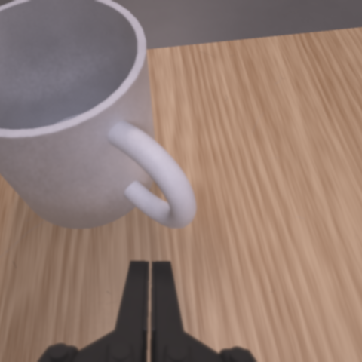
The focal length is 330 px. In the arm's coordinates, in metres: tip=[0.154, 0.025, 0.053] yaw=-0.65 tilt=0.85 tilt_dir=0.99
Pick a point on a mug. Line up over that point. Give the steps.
Mug: pixel (54, 84)
Going straight down, the gripper lands at: (154, 292)
Gap right in the picture ≈ -0.054 m
Gap up in the picture ≈ 0.103 m
Picture right, in the arm's axes = (cos(yaw), sin(yaw)) = (cos(-0.65), sin(-0.65)) = (0.796, -0.605)
Picture up, in the arm's axes = (-sin(yaw), cos(yaw)) = (0.605, 0.796)
Move = gap right × picture right + gap up × picture up = -0.054 × (0.796, -0.605) + 0.103 × (0.605, 0.796) = (0.019, 0.115) m
New position = tip + move = (0.154, 0.025) + (0.019, 0.115) = (0.173, 0.140) m
Distance to move = √(0.019² + 0.115²) = 0.117 m
Already lined up (within 0.02 m)? 0.117 ≥ 0.02, so no
